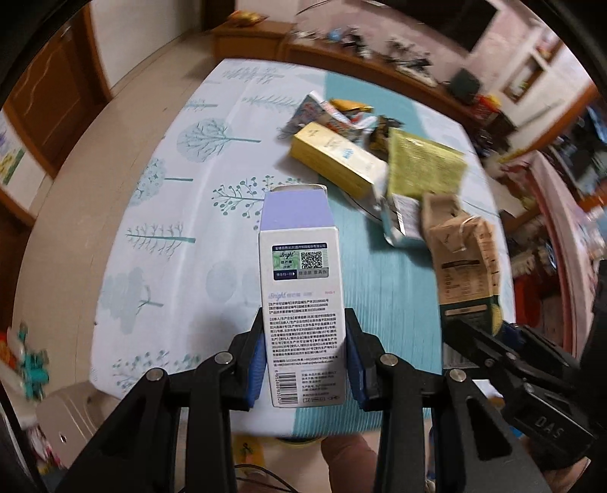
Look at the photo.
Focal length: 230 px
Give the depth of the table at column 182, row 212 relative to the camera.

23.1 cm

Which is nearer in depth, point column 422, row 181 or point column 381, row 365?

point column 381, row 365

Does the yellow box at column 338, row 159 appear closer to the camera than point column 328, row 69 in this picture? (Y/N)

Y

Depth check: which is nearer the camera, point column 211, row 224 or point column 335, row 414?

point column 335, row 414

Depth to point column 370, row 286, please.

24.5 cm

